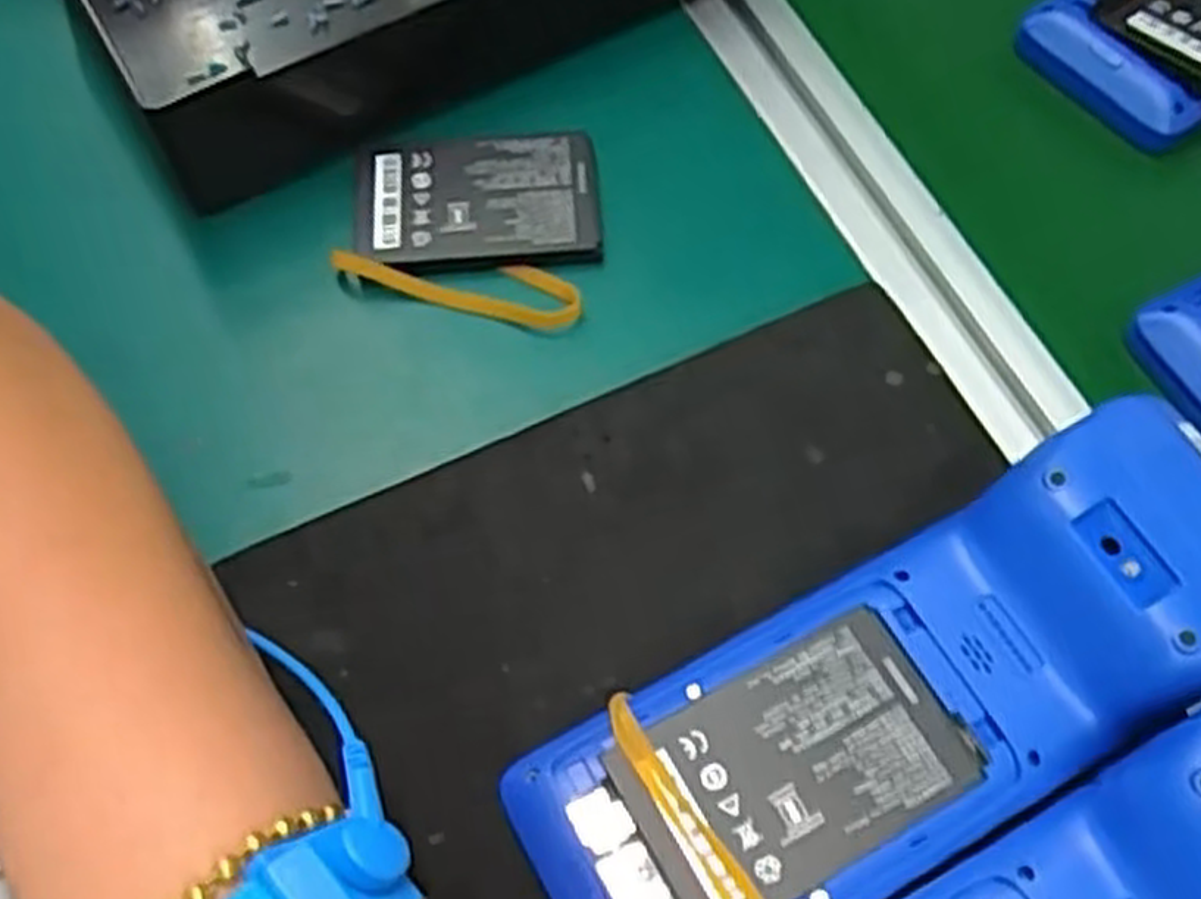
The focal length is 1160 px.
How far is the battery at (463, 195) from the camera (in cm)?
42.7
